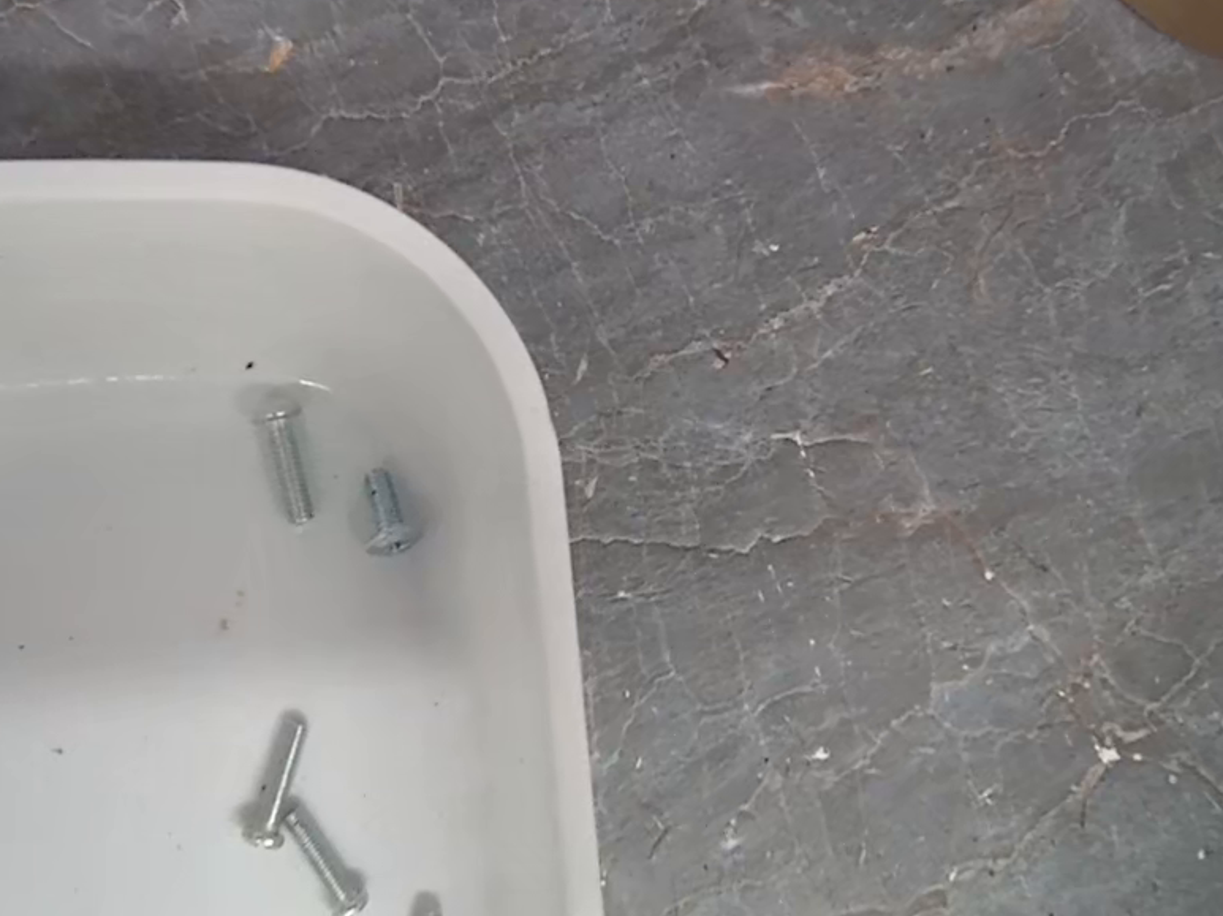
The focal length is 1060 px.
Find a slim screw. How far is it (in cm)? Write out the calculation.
Position in the image: (280, 413)
Edges: (278, 402), (295, 524)
Apparent size = √((295 - 278)² + (524 - 402)²) = 123 px
Physical size ≈ 2.4 cm
Depth = focal length · physical size / apparent size = 1060 · 2.4 / 123 = 20.7 cm
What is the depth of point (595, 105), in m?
0.244
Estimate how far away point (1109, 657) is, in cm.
24.9
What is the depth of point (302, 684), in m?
0.211
